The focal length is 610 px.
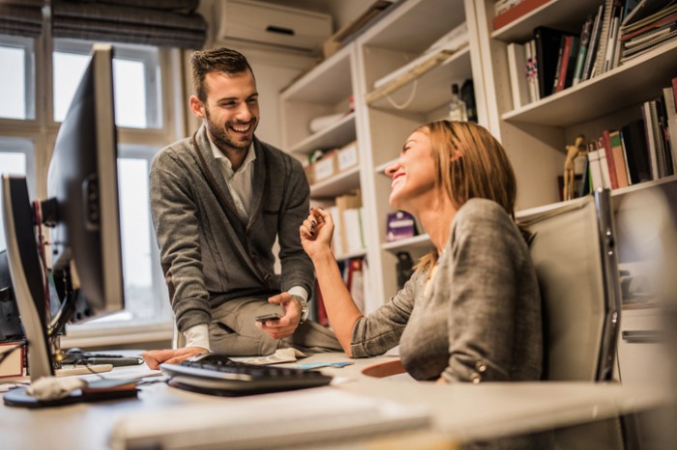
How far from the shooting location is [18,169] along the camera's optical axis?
11.4ft

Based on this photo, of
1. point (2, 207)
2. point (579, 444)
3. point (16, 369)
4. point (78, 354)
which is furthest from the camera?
point (78, 354)

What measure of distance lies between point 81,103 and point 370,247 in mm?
2284

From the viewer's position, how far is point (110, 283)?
807 mm

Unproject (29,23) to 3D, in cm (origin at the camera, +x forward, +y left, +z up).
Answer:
(328, 166, 109)

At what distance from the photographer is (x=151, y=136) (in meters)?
3.75

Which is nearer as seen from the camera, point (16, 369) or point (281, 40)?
point (16, 369)

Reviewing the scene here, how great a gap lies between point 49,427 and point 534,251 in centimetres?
74

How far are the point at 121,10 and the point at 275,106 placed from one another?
104 cm

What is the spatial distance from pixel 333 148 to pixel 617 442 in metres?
3.07

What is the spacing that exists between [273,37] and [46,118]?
140 cm

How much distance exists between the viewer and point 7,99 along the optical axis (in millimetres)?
3533

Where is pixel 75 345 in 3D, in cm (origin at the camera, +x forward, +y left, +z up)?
(319, 138, -63)

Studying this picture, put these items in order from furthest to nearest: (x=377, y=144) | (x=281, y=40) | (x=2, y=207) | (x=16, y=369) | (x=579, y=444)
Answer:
(x=281, y=40)
(x=377, y=144)
(x=16, y=369)
(x=2, y=207)
(x=579, y=444)

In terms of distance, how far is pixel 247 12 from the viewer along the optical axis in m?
3.62

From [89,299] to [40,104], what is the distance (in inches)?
120

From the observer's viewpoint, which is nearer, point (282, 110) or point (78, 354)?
point (78, 354)

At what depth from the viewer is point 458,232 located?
864mm

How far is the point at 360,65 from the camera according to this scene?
3.17m

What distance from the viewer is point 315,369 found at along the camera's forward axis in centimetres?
108

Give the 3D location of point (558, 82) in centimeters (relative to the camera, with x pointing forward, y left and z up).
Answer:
(224, -81, 52)

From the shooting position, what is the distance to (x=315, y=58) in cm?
403
